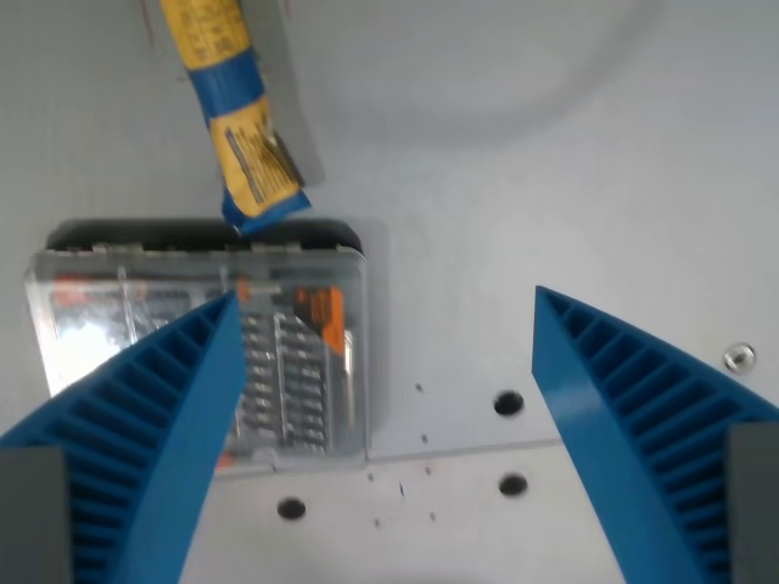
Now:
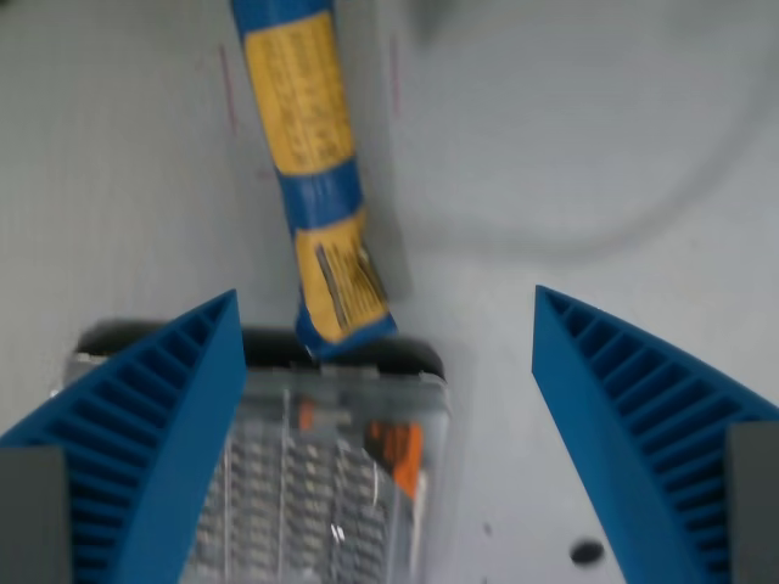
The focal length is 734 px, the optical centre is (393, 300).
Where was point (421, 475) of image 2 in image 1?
[347, 333]
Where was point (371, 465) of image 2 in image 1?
[305, 330]
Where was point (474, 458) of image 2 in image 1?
[398, 323]
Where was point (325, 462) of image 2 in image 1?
[265, 331]
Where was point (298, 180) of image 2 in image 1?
[202, 74]
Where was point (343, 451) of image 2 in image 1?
[279, 320]
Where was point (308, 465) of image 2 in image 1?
[251, 335]
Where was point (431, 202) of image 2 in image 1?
[329, 92]
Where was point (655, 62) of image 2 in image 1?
out of view
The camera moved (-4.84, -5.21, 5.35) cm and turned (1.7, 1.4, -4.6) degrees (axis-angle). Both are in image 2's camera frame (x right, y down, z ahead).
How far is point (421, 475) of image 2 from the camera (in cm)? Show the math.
Same point in image 1: (347, 333)
Lens distortion: small
With the camera's turn undone = (347, 333) rotated by (-1.7, -1.4, 4.6) degrees = (326, 350)
Parallax in y = 350 − 475 = -125 px
Pixels from centre = 350 − 300 = 50 px
Depth = (focal length × move down − pixels from centre × move ahead) / parallax = (734 × (-5.21) − 50 × 5.35) / (-125) = (-3824.14 − 267.5) / (-125) = -4091.64 / (-125) = 32.7 cm
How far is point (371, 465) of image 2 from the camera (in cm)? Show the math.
Same point in image 1: (305, 330)
Lens distortion: small
With the camera's turn undone = (305, 330) rotated by (-1.7, -1.4, 4.6) degrees = (284, 344)
Parallax in y = 344 − 465 = -121 px
Pixels from centre = 344 − 300 = 44 px
Depth = (focal length × move down − pixels from centre × move ahead) / parallax = (734 × (-5.21) − 44 × 5.35) / (-121) = (-3824.14 − 235.4) / (-121) = -4059.54 / (-121) = 33.5 cm
